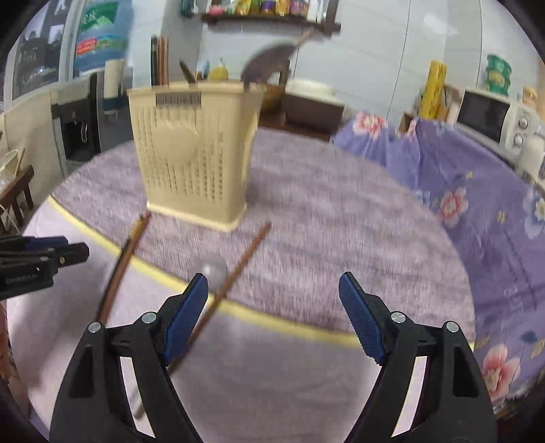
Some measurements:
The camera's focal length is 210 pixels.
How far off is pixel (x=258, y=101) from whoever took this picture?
Pixel (x=258, y=101) appears at a camera distance of 18.5 centimetres.
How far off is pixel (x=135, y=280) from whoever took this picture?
Pixel (x=135, y=280) appears at a camera distance of 16.4 centimetres.
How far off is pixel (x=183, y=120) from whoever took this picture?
Pixel (x=183, y=120) appears at a camera distance of 16.4 centimetres.
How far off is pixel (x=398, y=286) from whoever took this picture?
Pixel (x=398, y=286) appears at a camera distance of 20.1 centimetres.
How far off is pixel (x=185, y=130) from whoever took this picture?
Pixel (x=185, y=130) appears at a camera distance of 16.9 centimetres.
